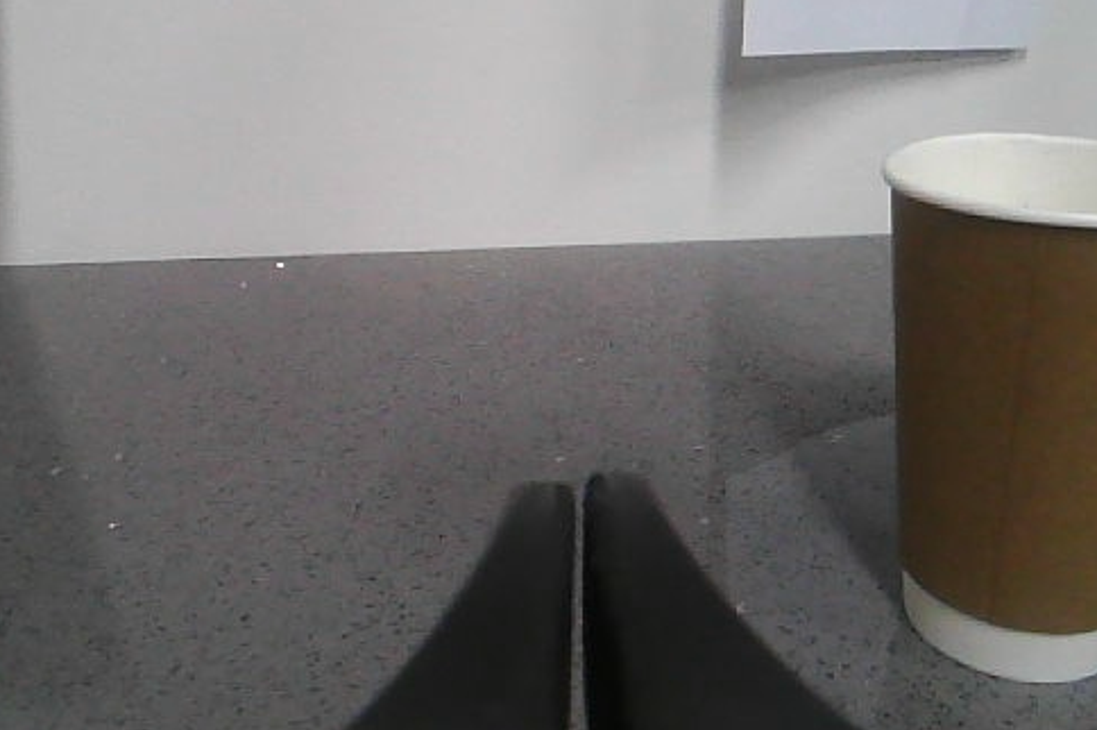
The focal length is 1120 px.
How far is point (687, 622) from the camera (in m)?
0.087
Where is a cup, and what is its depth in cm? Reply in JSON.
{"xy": [1061, 266], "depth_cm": 24.9}
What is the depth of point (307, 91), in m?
0.653
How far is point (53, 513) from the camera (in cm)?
38.4
